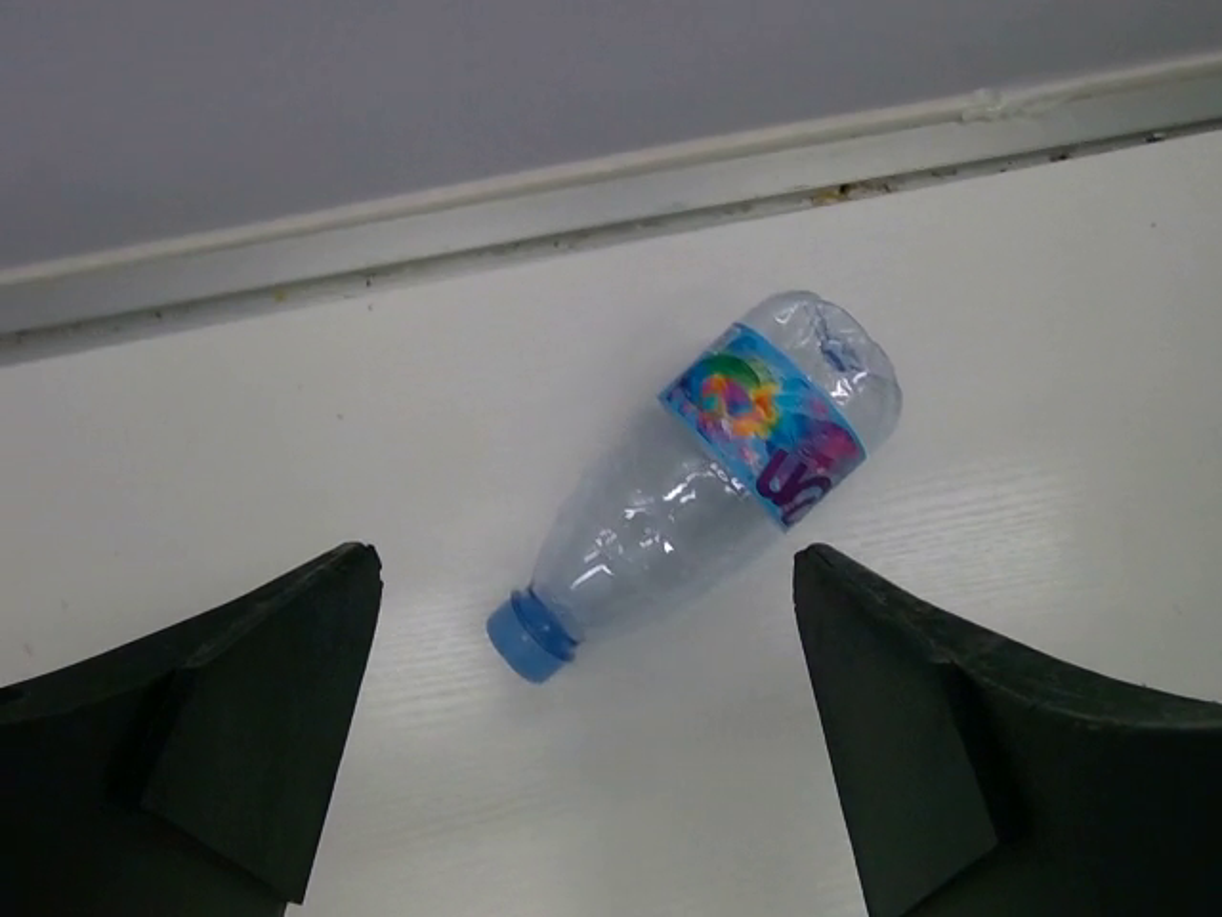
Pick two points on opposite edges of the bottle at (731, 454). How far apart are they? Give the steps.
Actual size ≈ 16.1 cm
Endpoints: (508, 663), (864, 331)
Apparent size = √((864 − 508)² + (663 − 331)²) = 487 px
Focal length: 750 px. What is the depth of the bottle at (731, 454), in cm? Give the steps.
Distance from the camera = focal length × actual size ÷ apparent size = 750 × 16.1 ÷ 487 = 24.8 cm
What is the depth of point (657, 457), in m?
0.238
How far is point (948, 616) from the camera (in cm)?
10.1
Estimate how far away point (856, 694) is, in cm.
11.1
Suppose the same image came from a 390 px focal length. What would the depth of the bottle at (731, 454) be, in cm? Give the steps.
Distance from the camera = focal length × actual size ÷ apparent size = 390 × 16.1 ÷ 487 = 12.9 cm
